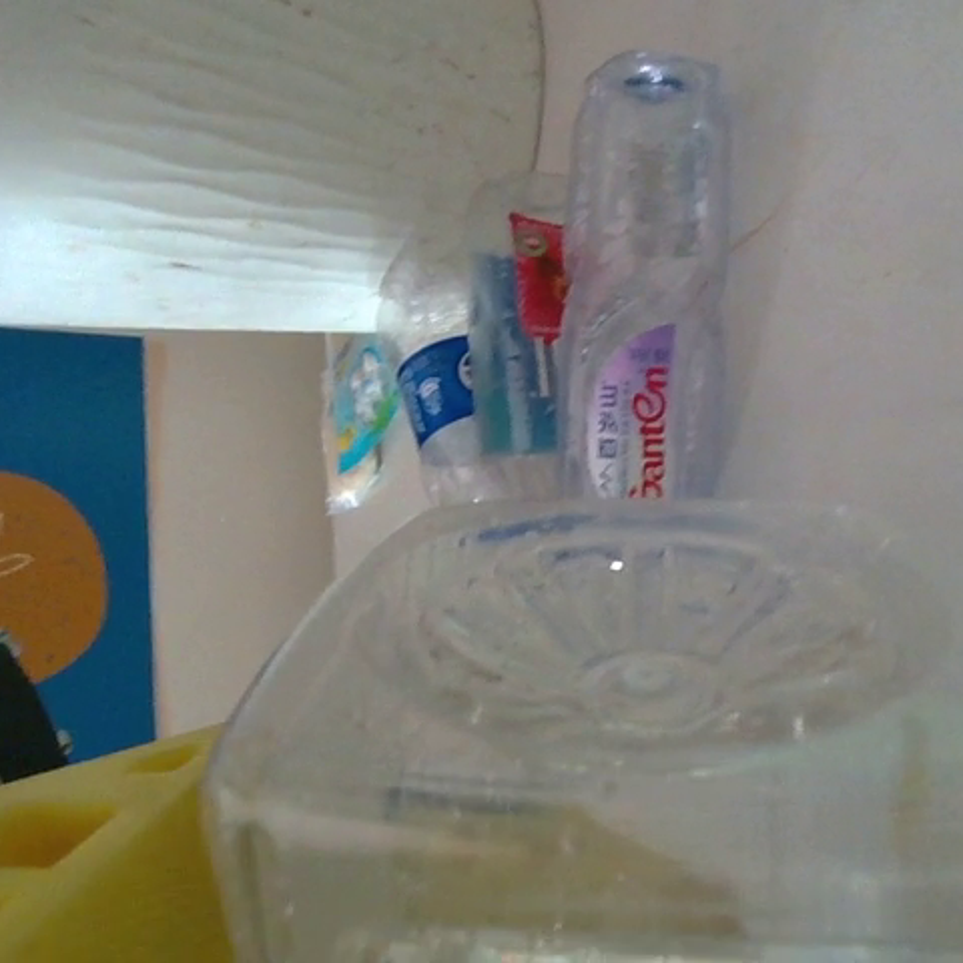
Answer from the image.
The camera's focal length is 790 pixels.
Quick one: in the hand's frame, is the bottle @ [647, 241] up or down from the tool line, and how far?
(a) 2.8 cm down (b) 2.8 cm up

b

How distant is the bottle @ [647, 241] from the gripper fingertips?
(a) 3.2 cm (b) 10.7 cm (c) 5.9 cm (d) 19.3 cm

d

